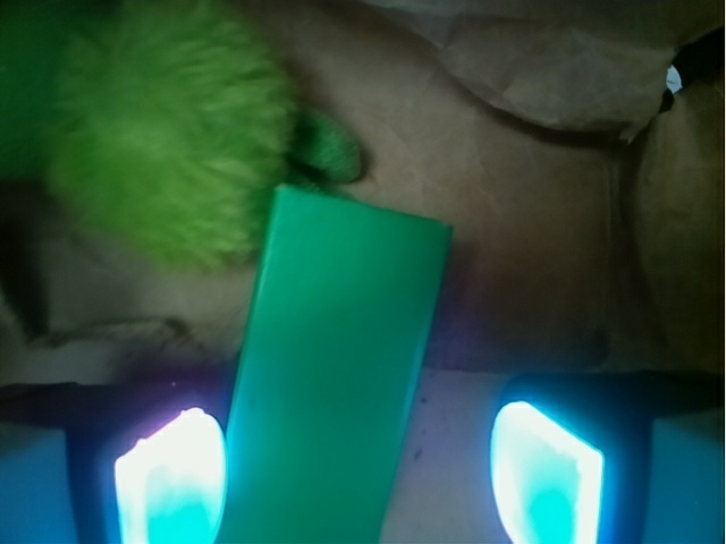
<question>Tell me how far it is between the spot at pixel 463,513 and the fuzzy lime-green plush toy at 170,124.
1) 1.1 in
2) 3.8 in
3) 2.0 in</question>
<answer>2</answer>
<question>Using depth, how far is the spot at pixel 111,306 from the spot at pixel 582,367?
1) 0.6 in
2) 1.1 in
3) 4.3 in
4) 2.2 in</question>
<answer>3</answer>
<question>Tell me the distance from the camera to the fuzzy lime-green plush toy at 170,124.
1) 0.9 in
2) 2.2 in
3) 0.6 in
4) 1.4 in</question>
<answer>2</answer>
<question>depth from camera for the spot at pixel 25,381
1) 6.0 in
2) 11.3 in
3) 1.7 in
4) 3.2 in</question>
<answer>4</answer>
